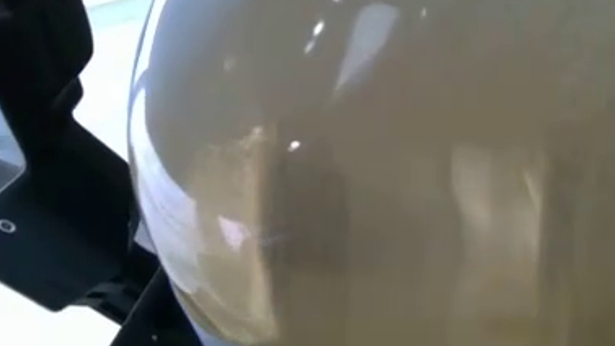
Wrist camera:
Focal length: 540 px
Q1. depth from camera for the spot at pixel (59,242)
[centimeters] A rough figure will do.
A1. Approximately 27 centimetres

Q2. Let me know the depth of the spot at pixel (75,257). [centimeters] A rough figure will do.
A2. Approximately 27 centimetres

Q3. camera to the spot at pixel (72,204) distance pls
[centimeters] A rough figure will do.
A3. Approximately 26 centimetres

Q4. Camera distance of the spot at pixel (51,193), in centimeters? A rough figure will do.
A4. Approximately 26 centimetres

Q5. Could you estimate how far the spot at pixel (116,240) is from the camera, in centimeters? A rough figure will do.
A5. Approximately 28 centimetres

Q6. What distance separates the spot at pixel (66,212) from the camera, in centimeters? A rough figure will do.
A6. Approximately 26 centimetres

